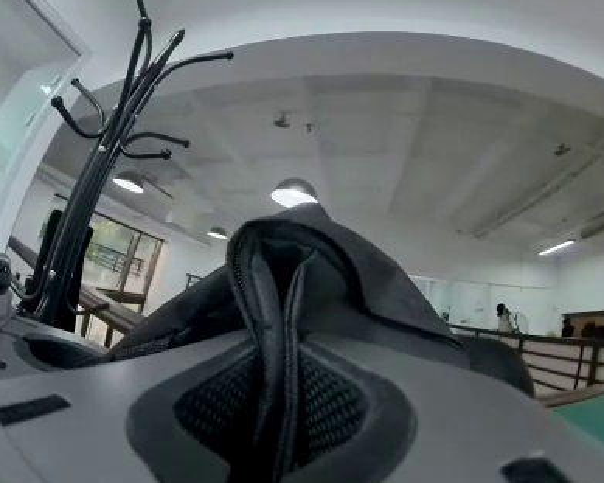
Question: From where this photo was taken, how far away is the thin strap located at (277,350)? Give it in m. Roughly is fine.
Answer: 0.10 meters

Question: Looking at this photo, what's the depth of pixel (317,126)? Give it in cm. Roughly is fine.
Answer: 307 centimeters

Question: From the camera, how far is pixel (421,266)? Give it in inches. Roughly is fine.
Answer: 203 inches

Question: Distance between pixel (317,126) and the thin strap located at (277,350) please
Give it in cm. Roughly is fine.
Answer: 341 centimeters

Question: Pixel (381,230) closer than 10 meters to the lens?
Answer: yep

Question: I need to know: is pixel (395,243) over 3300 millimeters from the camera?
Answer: yep

